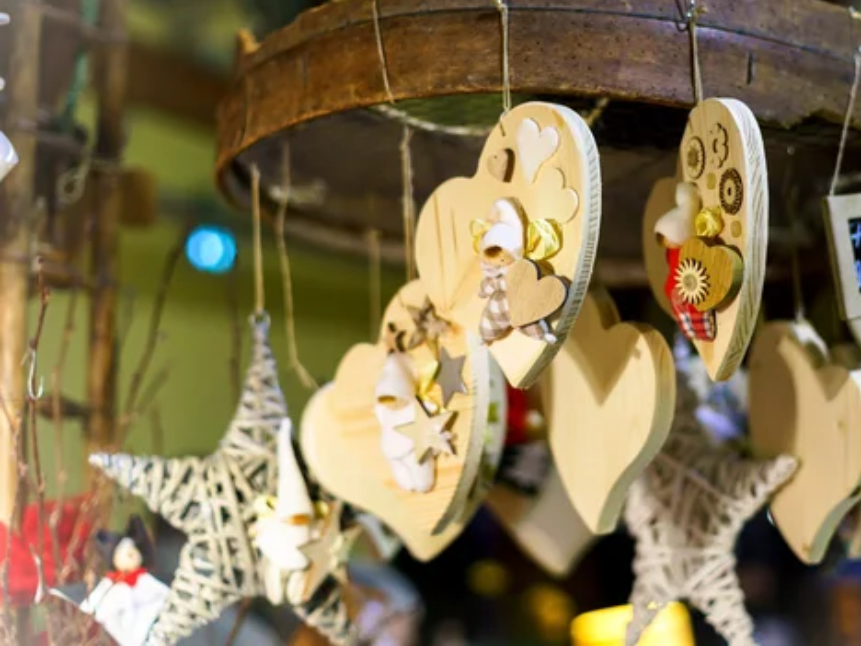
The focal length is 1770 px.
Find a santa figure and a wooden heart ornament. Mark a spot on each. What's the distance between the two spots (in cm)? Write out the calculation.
Santa figure: at (286, 529), depth ≈ 94.5 cm
Wooden heart ornament: at (516, 232), depth ≈ 82.5 cm
Gap across the image ≈ 19.9 cm
Depth gap = 94.5 - 82.5 = 12.0 cm
Straight-line distance = sqrt(gap across the image^2 + depth gap^2) = sqrt(19.9^2 + 12.0^2) = 23.2 cm
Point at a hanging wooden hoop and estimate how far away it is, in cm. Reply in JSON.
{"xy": [576, 72], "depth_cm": 85.0}
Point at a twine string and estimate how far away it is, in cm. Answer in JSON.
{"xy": [287, 273], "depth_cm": 107.2}
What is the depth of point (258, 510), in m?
0.958
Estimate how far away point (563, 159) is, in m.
0.808
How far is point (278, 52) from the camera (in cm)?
92.2
